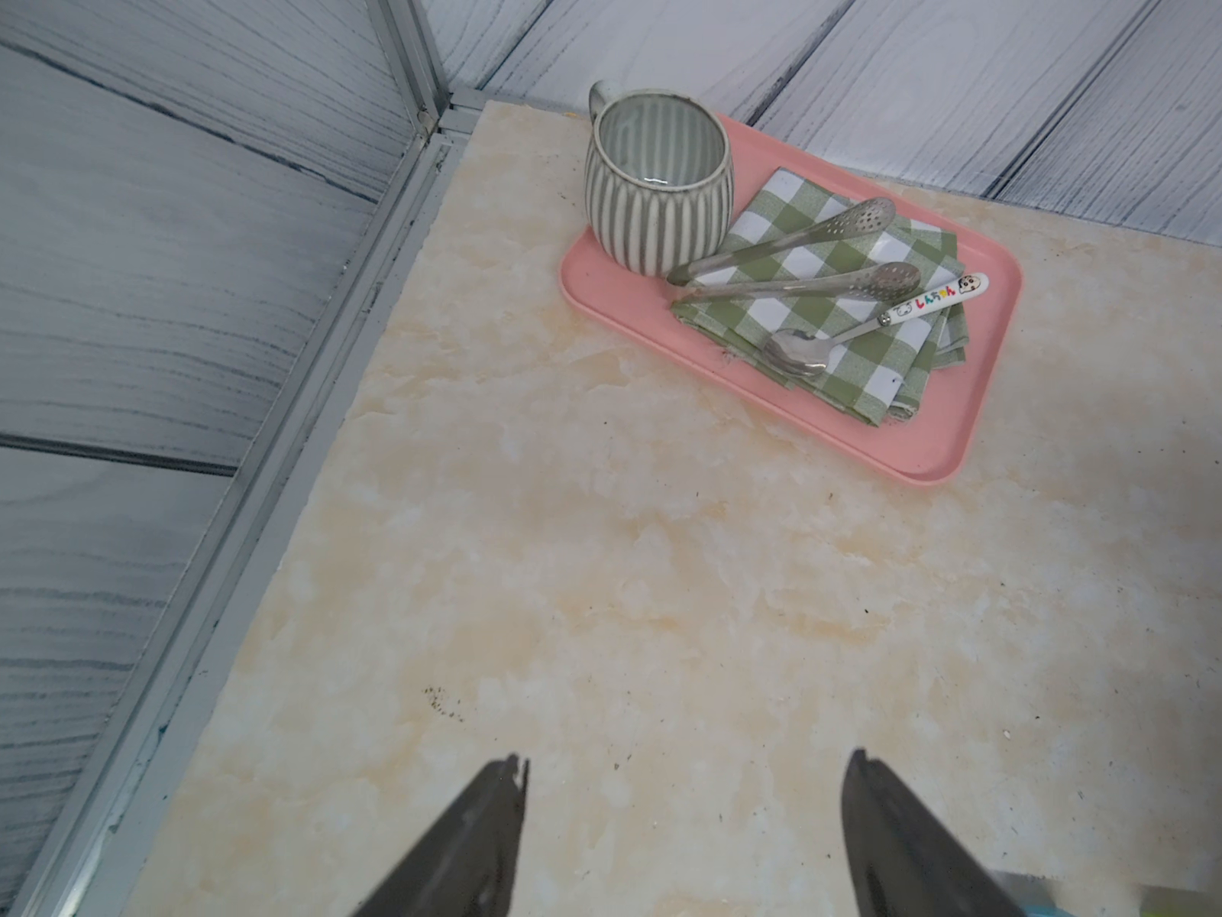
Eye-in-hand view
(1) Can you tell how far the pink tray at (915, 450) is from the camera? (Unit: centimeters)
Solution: I'd say 34.3 centimeters.
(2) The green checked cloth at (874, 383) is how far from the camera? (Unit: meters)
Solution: Roughly 0.343 meters.
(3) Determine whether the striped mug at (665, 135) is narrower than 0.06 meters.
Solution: no
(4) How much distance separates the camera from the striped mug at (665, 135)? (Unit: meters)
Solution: 0.357 meters, roughly.
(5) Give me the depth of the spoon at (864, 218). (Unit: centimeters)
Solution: It's about 37.9 centimeters away.
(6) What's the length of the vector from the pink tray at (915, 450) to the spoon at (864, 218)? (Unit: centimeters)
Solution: Roughly 16.8 centimeters.
